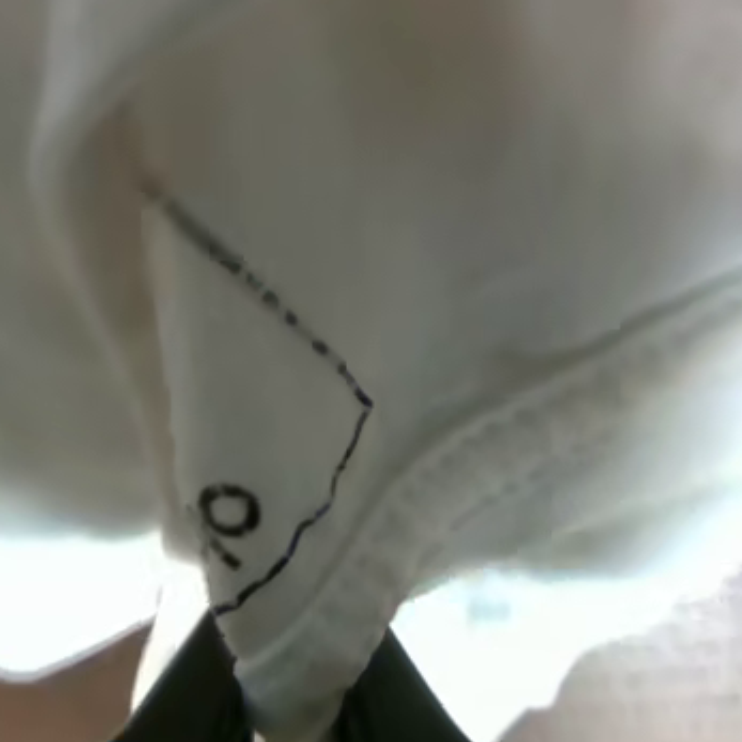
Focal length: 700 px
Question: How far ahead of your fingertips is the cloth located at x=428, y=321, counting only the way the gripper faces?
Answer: Roughly 39 millimetres ahead of the tips.

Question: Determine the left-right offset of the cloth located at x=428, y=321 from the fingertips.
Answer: It comes to 25 millimetres right.

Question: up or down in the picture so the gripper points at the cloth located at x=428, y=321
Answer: Shift up.

